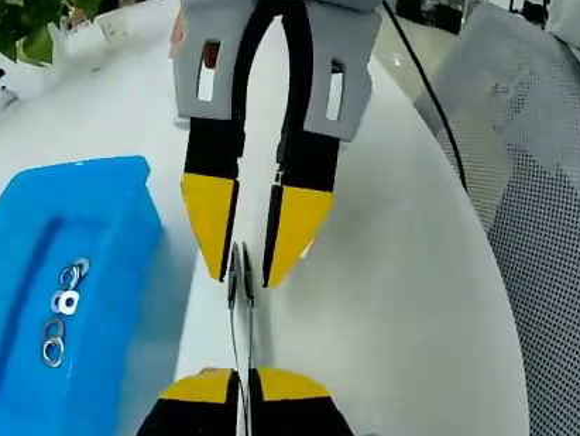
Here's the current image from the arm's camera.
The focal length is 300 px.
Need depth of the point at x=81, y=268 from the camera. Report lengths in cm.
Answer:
15.7 centimeters
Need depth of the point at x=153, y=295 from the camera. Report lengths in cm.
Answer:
15.5 centimeters
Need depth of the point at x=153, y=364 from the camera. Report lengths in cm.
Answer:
12.8 centimeters
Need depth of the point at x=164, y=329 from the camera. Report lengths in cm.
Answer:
14.2 centimeters
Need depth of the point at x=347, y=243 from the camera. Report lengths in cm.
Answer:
18.4 centimeters
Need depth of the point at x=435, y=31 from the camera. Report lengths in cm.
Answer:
372.3 centimeters
